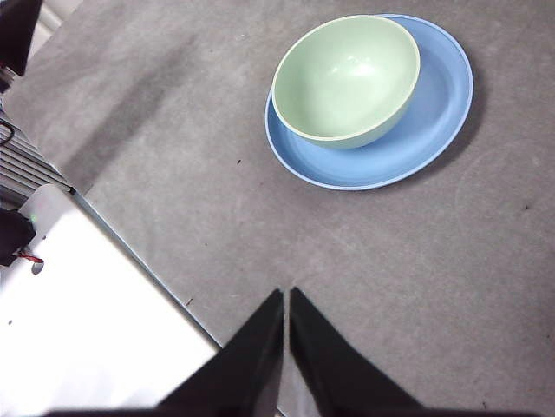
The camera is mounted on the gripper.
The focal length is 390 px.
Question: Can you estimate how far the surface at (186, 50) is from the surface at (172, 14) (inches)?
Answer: 3.5 in

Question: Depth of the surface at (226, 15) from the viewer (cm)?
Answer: 53.9 cm

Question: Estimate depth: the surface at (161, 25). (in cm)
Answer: 58.0 cm

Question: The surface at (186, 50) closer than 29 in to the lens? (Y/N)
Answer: Y

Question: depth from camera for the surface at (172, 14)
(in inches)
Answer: 22.9 in

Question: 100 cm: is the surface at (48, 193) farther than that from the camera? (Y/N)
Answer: N

